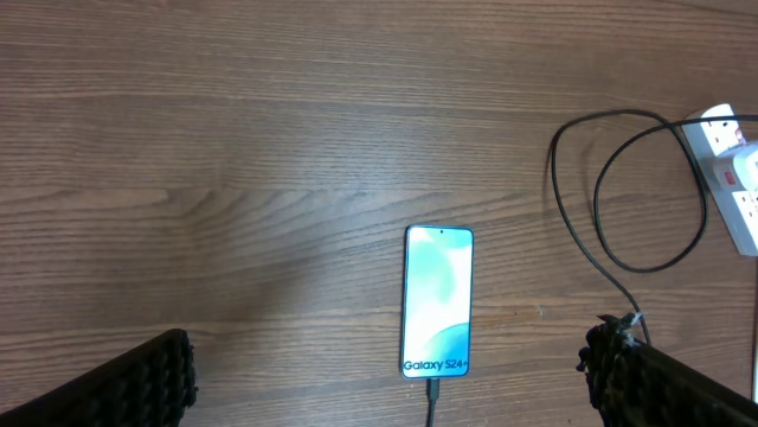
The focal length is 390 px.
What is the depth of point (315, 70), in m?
0.392
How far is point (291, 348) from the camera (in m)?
0.375
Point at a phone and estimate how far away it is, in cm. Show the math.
Pixel: (438, 244)
Edges: (434, 377), (439, 227)
Apparent span = √((439 − 434)² + (377 − 227)²) = 150 px
True span ≈ 15.7 cm
Depth = focal length × true span ÷ apparent span = 390 × 15.7 ÷ 150 = 40.8 cm
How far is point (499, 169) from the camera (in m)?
0.437
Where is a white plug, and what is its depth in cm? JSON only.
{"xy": [725, 153], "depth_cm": 47.2}
